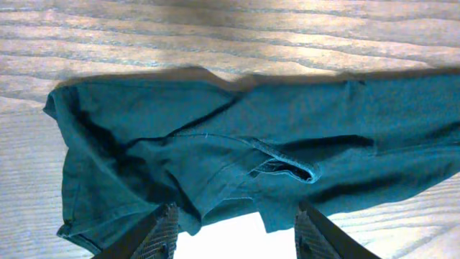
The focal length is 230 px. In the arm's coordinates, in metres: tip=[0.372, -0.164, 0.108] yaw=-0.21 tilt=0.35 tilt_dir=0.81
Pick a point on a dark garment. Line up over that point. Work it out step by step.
Dark garment: pixel (346, 144)
Where the gripper would land: (206, 147)
Gap right in the image: about 0.135 m
Gap up in the image: about -0.001 m
Image right, in the arm's axes = (cos(yaw), sin(yaw)) = (cos(-0.21), sin(-0.21)) = (0.978, -0.208)
Image up, in the arm's axes = (-sin(yaw), cos(yaw)) = (0.208, 0.978)
Move = gap right * image right + gap up * image up = 0.135 * (0.978, -0.208) + (-0.001) * (0.208, 0.978) = (0.132, -0.029) m
New position = tip + move = (0.372, -0.164) + (0.132, -0.029) = (0.504, -0.193) m
Distance to move = sqrt(0.132^2 + (-0.029)^2) = 0.135 m
Lined up before the move (within 0.02 m)? 0.135 >= 0.02, so no
